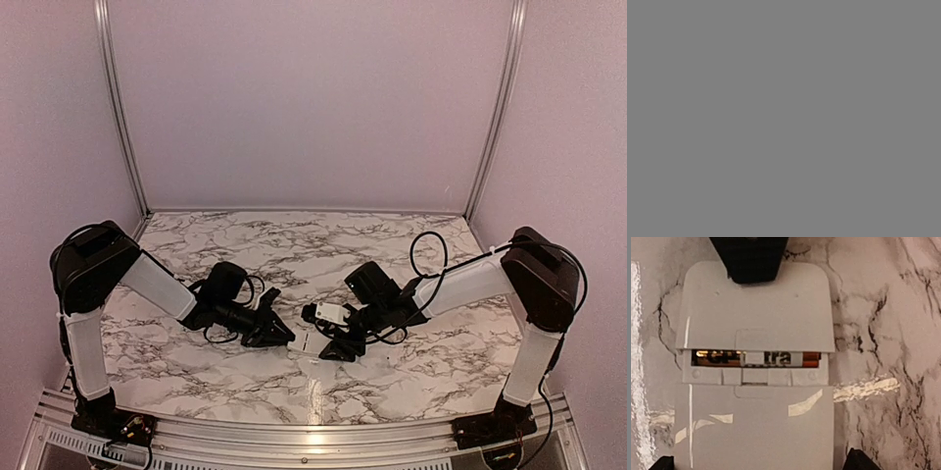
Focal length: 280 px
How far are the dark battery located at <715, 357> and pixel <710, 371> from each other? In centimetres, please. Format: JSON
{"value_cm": 0.5}
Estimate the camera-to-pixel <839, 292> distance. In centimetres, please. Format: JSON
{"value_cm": 11.8}
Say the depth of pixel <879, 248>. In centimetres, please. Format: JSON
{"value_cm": 12.4}
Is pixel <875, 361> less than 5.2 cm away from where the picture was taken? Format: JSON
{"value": false}
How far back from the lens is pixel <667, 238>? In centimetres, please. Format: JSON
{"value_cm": 11.5}
